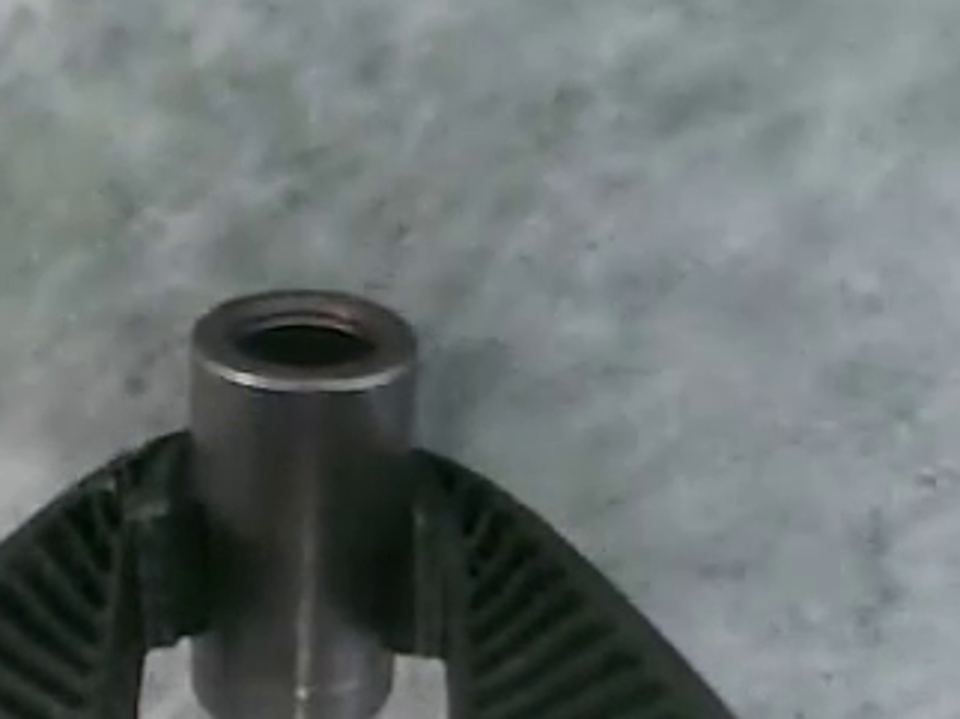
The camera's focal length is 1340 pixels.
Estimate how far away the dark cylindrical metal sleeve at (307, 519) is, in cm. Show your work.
True span: about 1.7 cm
Opposite edges: (204, 519), (409, 519)
Span in pixels = 409 - 204 = 205 px
Depth = focal length * true span / span in pixels = 1340 * 1.7 / 205 = 11.1 cm
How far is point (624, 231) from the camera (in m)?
0.121
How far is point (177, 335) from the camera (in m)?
0.124
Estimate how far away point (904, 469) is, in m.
0.125
